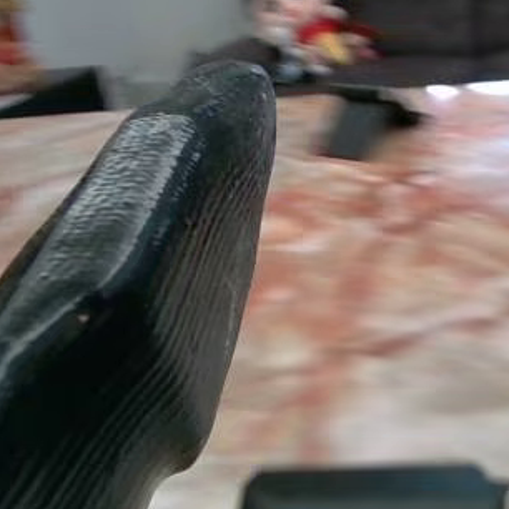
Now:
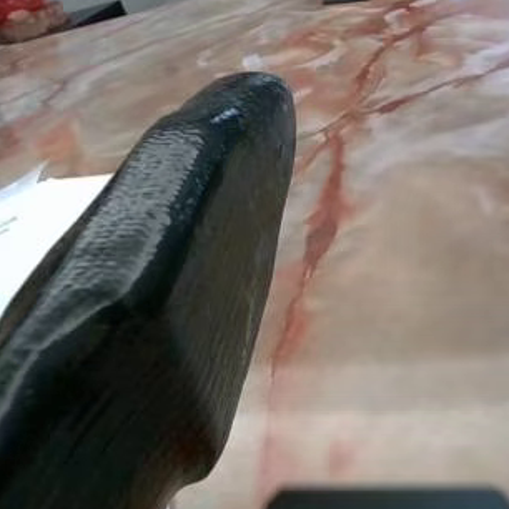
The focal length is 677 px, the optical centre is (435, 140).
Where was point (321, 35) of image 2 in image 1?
[311, 203]
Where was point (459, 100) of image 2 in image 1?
[469, 357]
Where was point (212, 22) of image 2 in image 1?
hidden
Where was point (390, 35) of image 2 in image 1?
[389, 223]
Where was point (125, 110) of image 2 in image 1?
hidden
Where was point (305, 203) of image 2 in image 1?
hidden
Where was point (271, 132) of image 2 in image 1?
on the gripper
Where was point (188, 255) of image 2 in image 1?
on the gripper
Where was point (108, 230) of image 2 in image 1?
on the gripper
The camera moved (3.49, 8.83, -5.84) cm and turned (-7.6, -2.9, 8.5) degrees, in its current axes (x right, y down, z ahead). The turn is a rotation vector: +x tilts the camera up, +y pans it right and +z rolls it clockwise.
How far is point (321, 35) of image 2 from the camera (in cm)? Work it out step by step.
Same point in image 1: (311, 203)
Lens distortion: small
With the camera's turn undone = (311, 203) rotated by (7.6, 2.9, -8.5) degrees = (350, 128)
Parallax in y = 128 - 35 = 93 px
Pixels from centre = 128 - 140 = -12 px
Depth = (focal length * move down - pixels from centre * move ahead) / parallax = (677 * 8.83 - (-12) * (-5.84)) / 93 = (5977.91 - 70.08) / 93 = 5907.83 / 93 = 63.5 cm
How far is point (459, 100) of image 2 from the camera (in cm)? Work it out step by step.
Same point in image 1: (469, 357)
Lens distortion: small
With the camera's turn undone = (469, 357) rotated by (7.6, 2.9, -8.5) degrees = (526, 253)
Parallax in y = 253 - 100 = 153 px
Pixels from centre = 253 - 140 = 113 px
Depth = (focal length * move down - pixels from centre * move ahead) / parallax = (677 * 8.83 - 113 * (-5.84)) / 153 = (5977.91 - (-659.92)) / 153 = 6637.83 / 153 = 43.4 cm
